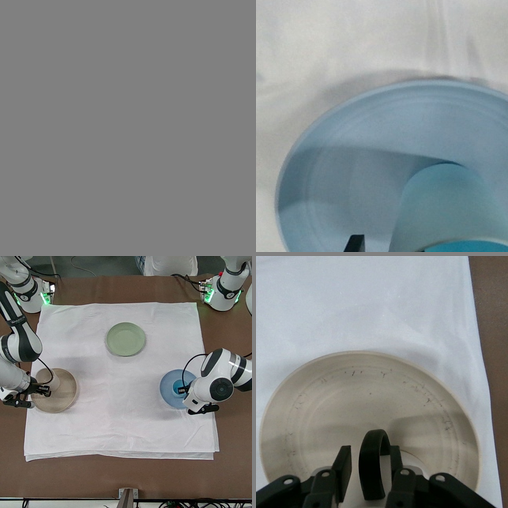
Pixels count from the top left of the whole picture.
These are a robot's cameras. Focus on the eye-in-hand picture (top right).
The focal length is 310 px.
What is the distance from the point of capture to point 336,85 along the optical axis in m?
0.183

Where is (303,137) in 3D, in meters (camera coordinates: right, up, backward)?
(-0.048, -0.008, -0.193)

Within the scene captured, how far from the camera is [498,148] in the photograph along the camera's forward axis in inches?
7.24

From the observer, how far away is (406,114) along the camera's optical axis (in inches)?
7.13

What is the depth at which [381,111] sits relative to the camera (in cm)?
18.2

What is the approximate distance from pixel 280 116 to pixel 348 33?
0.067 meters

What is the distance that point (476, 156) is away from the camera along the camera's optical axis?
18.8 centimetres

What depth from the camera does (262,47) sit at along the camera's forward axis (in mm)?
179

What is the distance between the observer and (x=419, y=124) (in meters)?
0.183

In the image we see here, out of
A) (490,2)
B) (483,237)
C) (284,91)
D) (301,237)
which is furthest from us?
(301,237)

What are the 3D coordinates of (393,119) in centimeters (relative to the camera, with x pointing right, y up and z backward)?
(0.7, 0.4, -18.3)

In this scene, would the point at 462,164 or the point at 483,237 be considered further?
the point at 462,164

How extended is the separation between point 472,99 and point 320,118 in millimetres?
90

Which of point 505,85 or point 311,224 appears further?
point 311,224

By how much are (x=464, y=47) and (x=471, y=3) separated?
0.022 meters

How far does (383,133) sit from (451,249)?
8.5 centimetres

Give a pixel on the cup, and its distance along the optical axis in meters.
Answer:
(453,233), 0.120 meters

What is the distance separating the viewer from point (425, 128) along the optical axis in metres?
0.184
